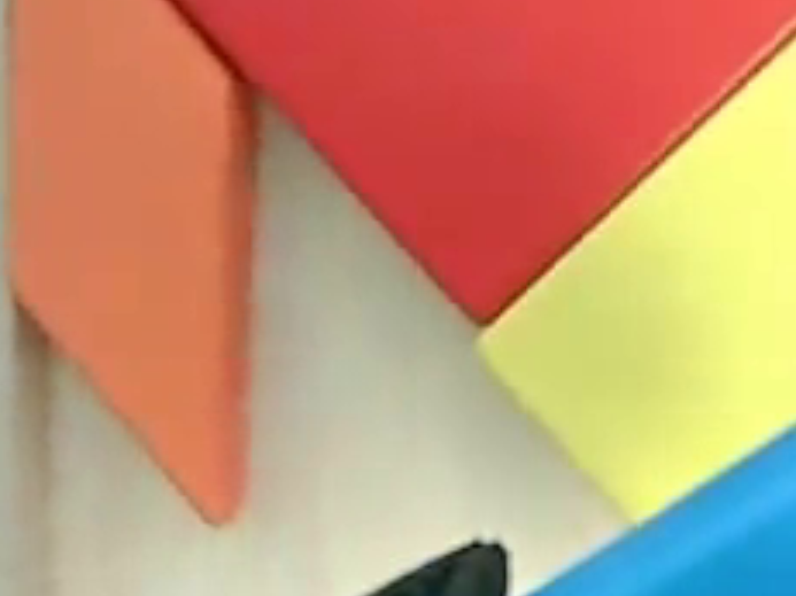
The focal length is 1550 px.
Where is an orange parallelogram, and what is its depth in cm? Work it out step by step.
Pixel: (139, 215)
Edge pixels: (8, 182), (253, 182)
Size in the image = 253 − 8 = 245 px
Physical size ≈ 2.7 cm
Depth = focal length × physical size ÷ size in the image = 1550 × 2.7 ÷ 245 = 17.1 cm
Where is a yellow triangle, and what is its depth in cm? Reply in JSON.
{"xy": [773, 322], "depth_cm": 15.8}
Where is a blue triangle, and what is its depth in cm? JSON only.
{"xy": [721, 594], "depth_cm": 11.3}
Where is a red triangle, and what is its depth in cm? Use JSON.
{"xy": [518, 32], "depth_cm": 15.9}
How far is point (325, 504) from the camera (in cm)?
17.5
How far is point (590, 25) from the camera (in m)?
0.158
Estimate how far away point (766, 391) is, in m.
0.158
